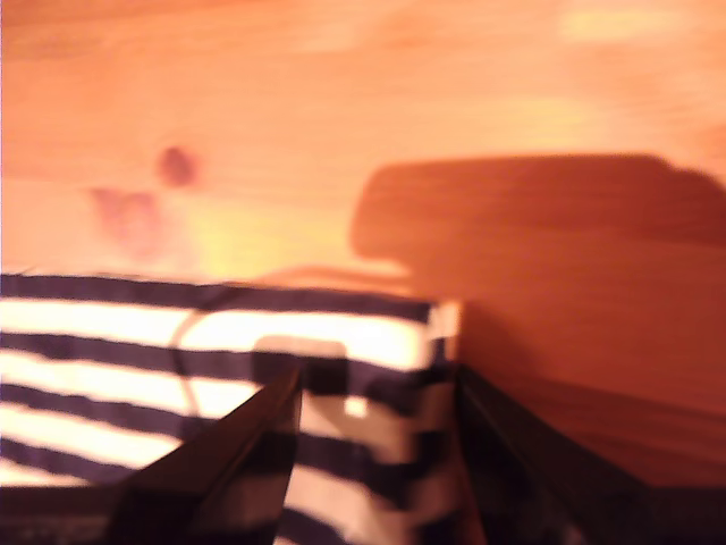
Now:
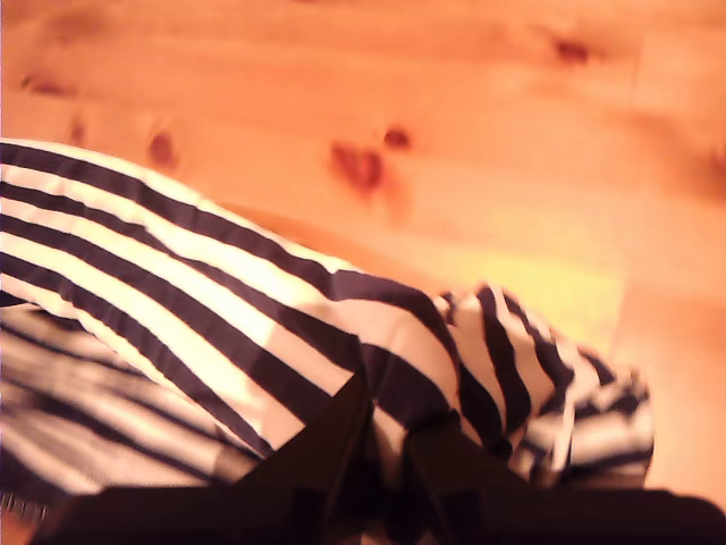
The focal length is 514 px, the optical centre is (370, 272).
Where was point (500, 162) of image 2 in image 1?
[332, 182]
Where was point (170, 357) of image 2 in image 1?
out of view
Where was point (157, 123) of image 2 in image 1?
out of view
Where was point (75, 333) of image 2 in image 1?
out of view
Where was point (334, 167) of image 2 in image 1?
[96, 216]
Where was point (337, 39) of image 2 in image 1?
out of view
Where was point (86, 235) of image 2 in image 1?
out of view
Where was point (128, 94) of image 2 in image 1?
out of view
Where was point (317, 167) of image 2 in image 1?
[75, 219]
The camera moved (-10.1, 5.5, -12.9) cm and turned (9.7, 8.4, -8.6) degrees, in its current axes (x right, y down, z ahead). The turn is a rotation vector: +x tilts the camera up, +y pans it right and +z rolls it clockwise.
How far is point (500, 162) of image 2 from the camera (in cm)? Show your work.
In image 1: (332, 182)
Lens distortion: small
With the camera's turn undone = (332, 182) rotated by (-9.7, -8.4, 8.6) degrees = (264, 258)
Shift in x = 264 - 500 = -236 px
Pixels from centre = 264 - 370 = -106 px
Depth = (focal length * move right - pixels from centre * move ahead) / shift = (514 * (-10.1) - (-106) * (-12.9)) / (-236) = (-5191.4 - 1367.4) / (-236) = -6558.8 / (-236) = 27.8 cm
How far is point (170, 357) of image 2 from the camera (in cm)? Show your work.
In image 1: out of view, so can't triangulate
Estimated depth ~ 24.4 cm
